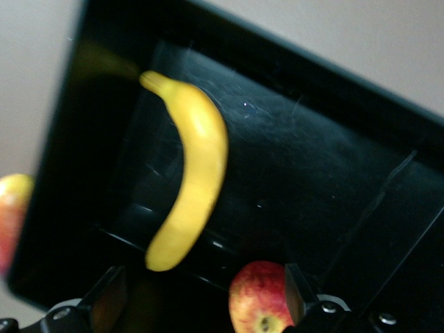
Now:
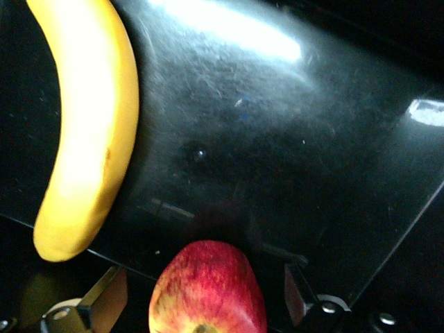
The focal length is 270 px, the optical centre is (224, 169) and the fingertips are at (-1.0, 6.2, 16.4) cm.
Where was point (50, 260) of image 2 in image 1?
[155, 270]
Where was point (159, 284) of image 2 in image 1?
[234, 289]
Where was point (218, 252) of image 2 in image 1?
[273, 269]
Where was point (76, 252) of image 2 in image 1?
[175, 265]
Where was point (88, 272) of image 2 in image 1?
[176, 279]
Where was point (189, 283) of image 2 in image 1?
[261, 289]
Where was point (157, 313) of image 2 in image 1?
[239, 308]
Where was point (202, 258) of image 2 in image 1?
[263, 273]
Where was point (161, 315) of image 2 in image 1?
[243, 309]
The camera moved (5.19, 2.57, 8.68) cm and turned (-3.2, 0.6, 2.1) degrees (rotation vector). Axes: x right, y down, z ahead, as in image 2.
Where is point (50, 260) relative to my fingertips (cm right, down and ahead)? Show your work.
Same point in image 1: (155, 270)
Lens distortion: small
Corrected for the turn = (155, 270) rotated by (3.2, -0.6, -2.1) degrees = (157, 256)
Parallax in x = 157 - 50 = 107 px
Pixels from centre = 157 - 224 = -67 px
Depth = (focal length · move right - pixels from centre · move ahead) / parallax = (270 · 5.19 - (-67) · 8.68) / 107 = (1401.3 - (-581.56)) / 107 = 1982.86 / 107 = 18.5 cm
Right of the camera ≈ -12.1 cm
Down from the camera ≈ 6.3 cm
Offset = (right, down, depth) - fingertips = (-12.1, 6.3, 18.5) - (-1.0, 6.2, 16.4) = (-11.1, 0.1, 2.1) cm
Between the fingers? no
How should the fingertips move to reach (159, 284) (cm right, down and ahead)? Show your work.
Same point in image 1: (234, 289)
Lens distortion: small
Corrected for the turn = (234, 289) rotated by (3.2, -0.6, -2.1) degrees = (235, 271)
Parallax in x = 235 - 159 = 76 px
Pixels from centre = 235 - 224 = 11 px
Depth = (focal length · move right - pixels from centre · move ahead) / parallax = (270 · 5.19 - 11 · 8.68) / 76 = (1401.3 - 95.48) / 76 = 1305.82 / 76 = 17.2 cm
Right of the camera = (x - centre x) · depth / focal length = (159 - 224) · 17.2 / 270 = -4.1 cm
Down from the camera = (y - centre y) · depth / focal length = (284 - 169) · 17.2 / 270 = 7.3 cm
Offset = (right, down, depth) - fingertips = (-4.1, 7.3, 17.2) - (-1.0, 6.2, 16.4) = (-3.1, 1.1, 0.8) cm
Between the fingers? maybe
